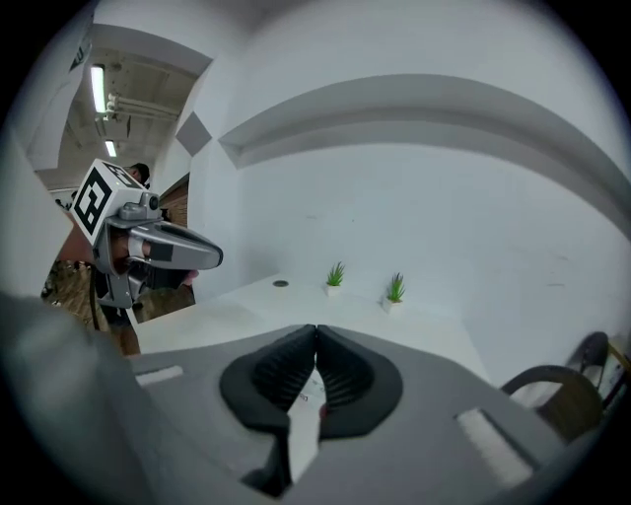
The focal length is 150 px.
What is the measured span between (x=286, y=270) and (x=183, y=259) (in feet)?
1.981

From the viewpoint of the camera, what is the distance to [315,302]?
507mm

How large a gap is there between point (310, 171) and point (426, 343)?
28.57 inches

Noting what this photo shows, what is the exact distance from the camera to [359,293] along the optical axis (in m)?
0.553

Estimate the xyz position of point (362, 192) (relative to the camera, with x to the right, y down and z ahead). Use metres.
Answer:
(0.167, -0.211, 0.500)

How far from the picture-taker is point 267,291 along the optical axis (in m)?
0.552

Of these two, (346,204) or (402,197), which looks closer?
(402,197)

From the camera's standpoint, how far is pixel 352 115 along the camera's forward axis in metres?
0.460

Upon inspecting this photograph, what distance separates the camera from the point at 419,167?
1.289 feet

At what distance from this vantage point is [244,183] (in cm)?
81.7

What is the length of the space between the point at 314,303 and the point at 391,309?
0.262 m

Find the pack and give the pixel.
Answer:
(301,404)

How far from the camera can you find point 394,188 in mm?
445

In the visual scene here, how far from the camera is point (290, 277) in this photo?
704 mm

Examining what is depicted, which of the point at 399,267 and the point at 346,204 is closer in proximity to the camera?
the point at 399,267

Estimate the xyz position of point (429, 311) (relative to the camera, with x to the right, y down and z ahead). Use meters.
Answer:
(0.406, 0.213, 0.435)

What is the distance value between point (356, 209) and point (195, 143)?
45.03 inches

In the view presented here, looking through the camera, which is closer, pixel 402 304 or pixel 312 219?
pixel 402 304
